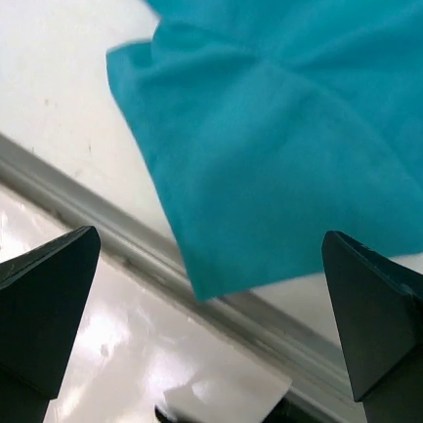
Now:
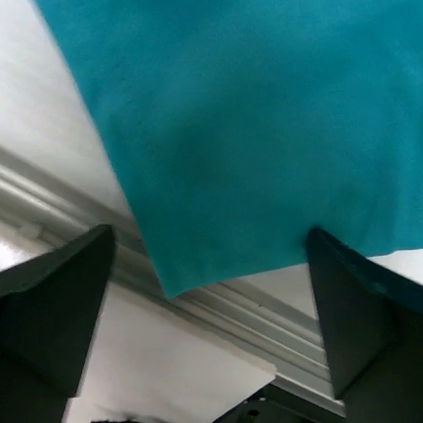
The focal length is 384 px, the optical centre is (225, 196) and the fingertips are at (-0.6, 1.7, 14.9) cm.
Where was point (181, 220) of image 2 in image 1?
[207, 243]
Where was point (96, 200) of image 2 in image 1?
[158, 233]
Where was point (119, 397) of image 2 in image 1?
[171, 395]
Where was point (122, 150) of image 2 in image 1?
[167, 196]
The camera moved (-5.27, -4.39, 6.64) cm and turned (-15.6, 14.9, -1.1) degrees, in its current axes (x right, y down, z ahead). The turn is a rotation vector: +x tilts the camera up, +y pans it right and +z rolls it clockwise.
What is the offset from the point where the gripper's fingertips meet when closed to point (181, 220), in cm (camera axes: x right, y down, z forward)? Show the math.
Match in image 1: (207, 243)
Lens distortion: small
With the camera's turn undone = (207, 243) rotated by (15.6, -14.9, 1.1) degrees = (102, 136)
Disparity in y = 136 - 220 = -84 px
Pixels from centre = 136 - 196 = -60 px
Depth = (focal length * move down - pixels from centre * move ahead) / disparity = (384 * (-4.39) - (-60) * 6.64) / (-84) = (-1685.76 - (-398.4)) / (-84) = -1287.36 / (-84) = 15.3 cm
Right of the camera = (x - centre x) * depth / focal length = (181 - 225) * 15.3 / 384 = -1.8 cm
Down from the camera = (y - centre y) * depth / focal length = (220 - 196) * 15.3 / 384 = 1.0 cm
Offset = (right, down, depth) - fingertips = (-1.8, 1.0, 15.3) - (-0.6, 1.7, 14.9) = (-1.2, -0.7, 0.4) cm
Between the fingers? maybe
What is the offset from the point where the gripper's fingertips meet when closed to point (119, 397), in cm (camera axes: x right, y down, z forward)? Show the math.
Match in image 1: (171, 395)
Lens distortion: small
With the camera's turn undone = (171, 395) rotated by (15.6, -14.9, 1.1) degrees = (70, 283)
Disparity in y = 283 - 397 = -114 px
Pixels from centre = 283 - 196 = 87 px
Depth = (focal length * move down - pixels from centre * move ahead) / disparity = (384 * (-4.39) - 87 * 6.64) / (-114) = (-1685.76 - 577.68) / (-114) = -2263.44 / (-114) = 19.9 cm
Right of the camera = (x - centre x) * depth / focal length = (119 - 225) * 19.9 / 384 = -5.5 cm
Down from the camera = (y - centre y) * depth / focal length = (397 - 196) * 19.9 / 384 = 10.4 cm
Offset = (right, down, depth) - fingertips = (-5.5, 10.4, 19.9) - (-0.6, 1.7, 14.9) = (-4.9, 8.7, 5.0) cm
Between the fingers? no
